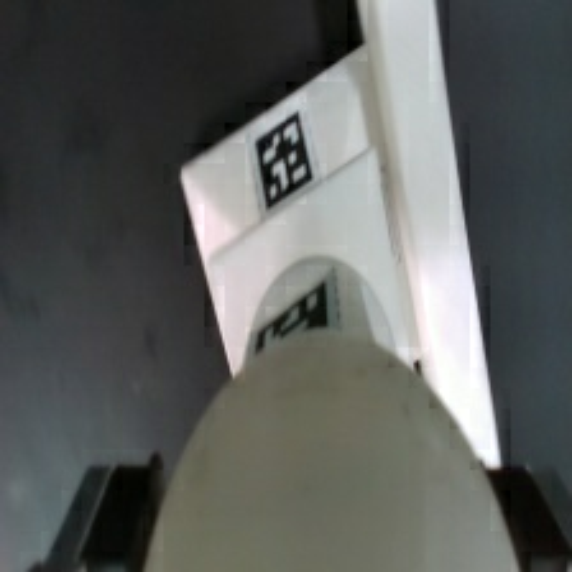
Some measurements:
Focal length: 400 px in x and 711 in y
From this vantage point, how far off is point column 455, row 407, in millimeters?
172 mm.

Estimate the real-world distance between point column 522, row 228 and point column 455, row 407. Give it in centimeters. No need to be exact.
6 cm.

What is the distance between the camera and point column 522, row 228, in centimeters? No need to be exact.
19 cm.

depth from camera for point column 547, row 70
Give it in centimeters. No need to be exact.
18 cm.

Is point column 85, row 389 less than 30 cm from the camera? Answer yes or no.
Yes.

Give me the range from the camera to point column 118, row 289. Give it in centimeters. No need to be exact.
19 cm.

